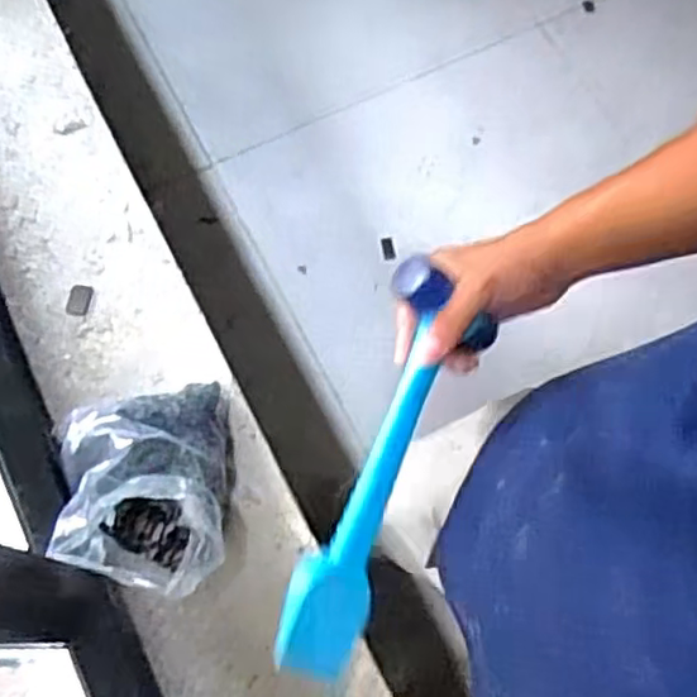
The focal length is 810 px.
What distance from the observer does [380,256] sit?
1606 millimetres

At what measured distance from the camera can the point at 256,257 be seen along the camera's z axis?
5.150 feet

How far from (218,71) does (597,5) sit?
2.784 feet

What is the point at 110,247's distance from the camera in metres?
0.903

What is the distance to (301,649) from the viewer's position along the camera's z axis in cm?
53.8

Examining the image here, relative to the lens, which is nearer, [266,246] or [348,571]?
[348,571]

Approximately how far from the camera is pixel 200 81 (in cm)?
168.8

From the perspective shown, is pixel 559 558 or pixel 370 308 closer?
pixel 559 558

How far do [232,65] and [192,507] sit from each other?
3.970 feet

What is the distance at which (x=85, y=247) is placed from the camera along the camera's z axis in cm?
90.2

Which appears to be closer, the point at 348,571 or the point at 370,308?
the point at 348,571

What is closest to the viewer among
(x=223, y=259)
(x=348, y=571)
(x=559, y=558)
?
(x=559, y=558)

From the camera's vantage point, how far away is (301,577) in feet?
1.820

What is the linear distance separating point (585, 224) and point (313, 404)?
3.072 ft

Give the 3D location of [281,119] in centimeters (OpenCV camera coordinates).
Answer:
(-14.0, -47.7, 168.5)

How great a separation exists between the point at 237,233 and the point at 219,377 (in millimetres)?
782

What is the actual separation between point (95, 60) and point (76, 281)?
968mm

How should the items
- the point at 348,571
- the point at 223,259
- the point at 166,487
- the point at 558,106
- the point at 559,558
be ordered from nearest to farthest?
the point at 559,558
the point at 348,571
the point at 166,487
the point at 223,259
the point at 558,106

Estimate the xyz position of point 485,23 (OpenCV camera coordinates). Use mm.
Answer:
(288, -687, 1718)

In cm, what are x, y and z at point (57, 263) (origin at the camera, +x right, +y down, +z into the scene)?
(-32.3, -9.4, 89.5)

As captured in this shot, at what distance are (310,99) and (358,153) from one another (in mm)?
167

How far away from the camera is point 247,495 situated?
0.810 meters

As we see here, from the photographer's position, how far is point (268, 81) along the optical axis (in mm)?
1695
